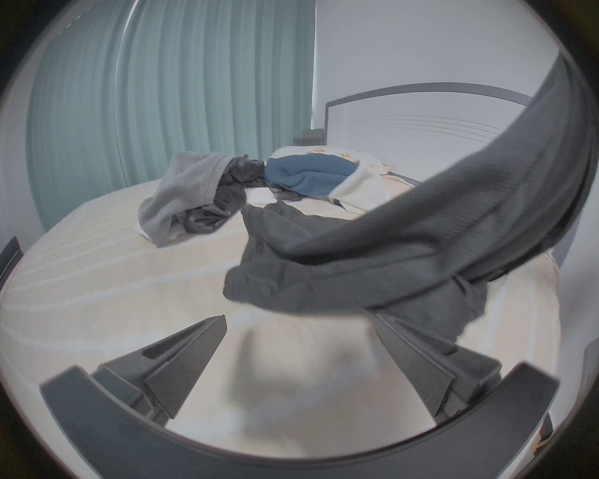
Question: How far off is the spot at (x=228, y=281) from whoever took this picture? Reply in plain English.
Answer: Estimated at 6.0 inches.

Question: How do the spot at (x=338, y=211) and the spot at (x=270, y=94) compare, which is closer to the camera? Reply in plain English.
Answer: Should be the spot at (x=338, y=211).

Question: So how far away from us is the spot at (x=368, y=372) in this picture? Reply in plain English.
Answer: Approximately 3.5 inches.

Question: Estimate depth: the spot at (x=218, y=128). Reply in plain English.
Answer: Its depth is about 41.5 inches.

